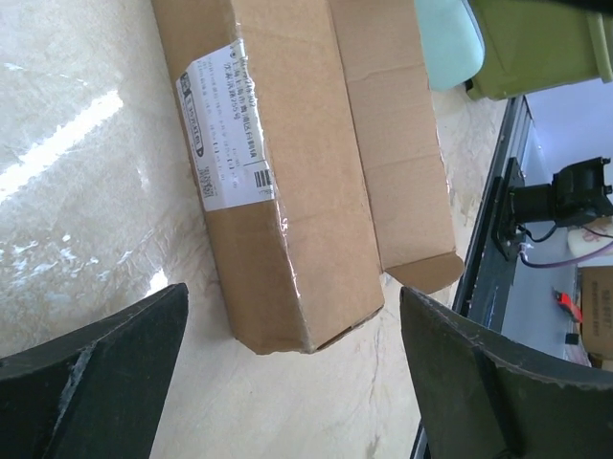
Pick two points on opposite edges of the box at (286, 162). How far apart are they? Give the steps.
Real size: about 9.5 cm
Endpoints: (198, 184), (357, 146)
Size in pixels = sqrt((357 - 198)^2 + (184 - 146)^2) = 163 px
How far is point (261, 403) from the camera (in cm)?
24.8
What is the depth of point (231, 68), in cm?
17.6
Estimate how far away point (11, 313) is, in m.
0.158
